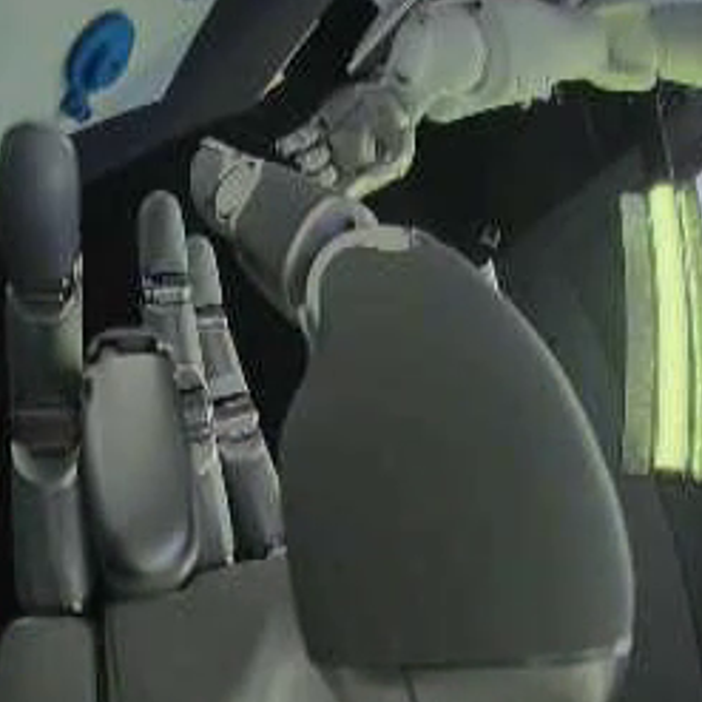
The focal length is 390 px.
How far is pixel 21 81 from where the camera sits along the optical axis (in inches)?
6.41

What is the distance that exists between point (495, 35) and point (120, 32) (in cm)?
38.2

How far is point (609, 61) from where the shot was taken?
0.403 m

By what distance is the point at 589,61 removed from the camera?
40.3 cm

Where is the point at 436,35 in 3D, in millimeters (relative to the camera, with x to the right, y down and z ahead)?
(102, -278, 368)

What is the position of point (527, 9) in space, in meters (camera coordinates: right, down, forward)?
(0.221, -0.319, 0.365)

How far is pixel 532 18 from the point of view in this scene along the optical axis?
1.204 ft

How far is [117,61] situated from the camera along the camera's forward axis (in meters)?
0.224

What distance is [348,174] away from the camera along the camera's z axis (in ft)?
1.445

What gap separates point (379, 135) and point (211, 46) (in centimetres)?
22.6

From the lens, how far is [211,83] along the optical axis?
48.3 cm

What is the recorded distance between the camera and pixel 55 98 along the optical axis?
207 mm

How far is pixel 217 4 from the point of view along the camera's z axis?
0.322m

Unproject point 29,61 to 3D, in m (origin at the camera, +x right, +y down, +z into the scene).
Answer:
(-0.200, -0.148, 0.159)

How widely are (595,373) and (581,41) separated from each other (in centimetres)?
175.1
